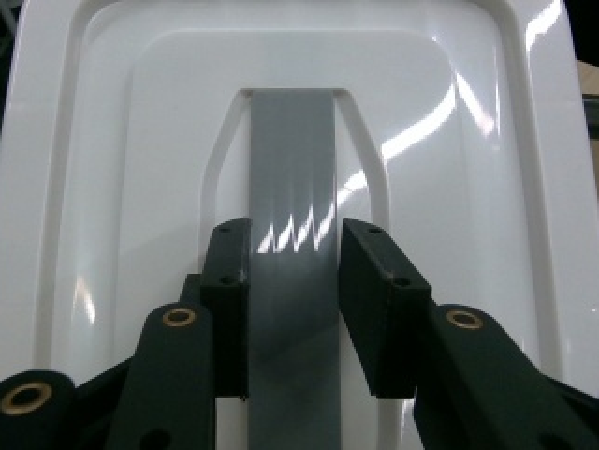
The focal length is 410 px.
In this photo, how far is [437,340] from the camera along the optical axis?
0.225 feet

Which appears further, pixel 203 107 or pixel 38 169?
pixel 203 107

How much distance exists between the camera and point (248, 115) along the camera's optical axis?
0.14m

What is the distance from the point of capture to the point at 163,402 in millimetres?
50

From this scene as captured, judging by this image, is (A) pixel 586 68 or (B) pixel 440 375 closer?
(B) pixel 440 375

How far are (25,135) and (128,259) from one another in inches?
1.95

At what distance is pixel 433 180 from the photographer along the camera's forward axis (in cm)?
13.1

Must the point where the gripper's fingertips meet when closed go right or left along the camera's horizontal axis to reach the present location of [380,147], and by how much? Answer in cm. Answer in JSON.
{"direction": "right", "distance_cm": 2.7}

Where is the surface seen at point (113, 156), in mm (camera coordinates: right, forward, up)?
(-61, 127, 22)

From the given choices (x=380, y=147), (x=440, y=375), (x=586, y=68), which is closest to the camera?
(x=440, y=375)

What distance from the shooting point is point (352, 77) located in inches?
5.83

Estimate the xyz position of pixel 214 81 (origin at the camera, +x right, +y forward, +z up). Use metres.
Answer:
(-0.030, 0.142, 0.051)

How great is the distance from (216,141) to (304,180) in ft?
0.11

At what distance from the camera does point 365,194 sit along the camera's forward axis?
0.411 feet

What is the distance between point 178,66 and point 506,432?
0.14 metres

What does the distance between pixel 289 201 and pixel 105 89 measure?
0.270 feet

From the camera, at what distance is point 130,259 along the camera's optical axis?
12.3cm

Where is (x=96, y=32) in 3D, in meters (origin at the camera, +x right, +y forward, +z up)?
(-0.079, 0.150, 0.075)

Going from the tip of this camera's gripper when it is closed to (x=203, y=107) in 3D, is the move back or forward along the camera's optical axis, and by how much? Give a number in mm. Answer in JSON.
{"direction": "forward", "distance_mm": 24}

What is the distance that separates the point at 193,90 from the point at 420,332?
110 mm

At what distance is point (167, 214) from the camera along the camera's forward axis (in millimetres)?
127

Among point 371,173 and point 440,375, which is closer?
point 440,375

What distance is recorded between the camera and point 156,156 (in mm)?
129

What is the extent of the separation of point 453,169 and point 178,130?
0.298 ft

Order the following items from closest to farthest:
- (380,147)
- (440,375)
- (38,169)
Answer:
1. (440,375)
2. (38,169)
3. (380,147)

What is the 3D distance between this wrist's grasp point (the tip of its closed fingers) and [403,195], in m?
0.04

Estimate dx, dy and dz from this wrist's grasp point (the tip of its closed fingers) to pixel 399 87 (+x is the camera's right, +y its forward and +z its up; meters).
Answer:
(0.037, 0.037, 0.056)
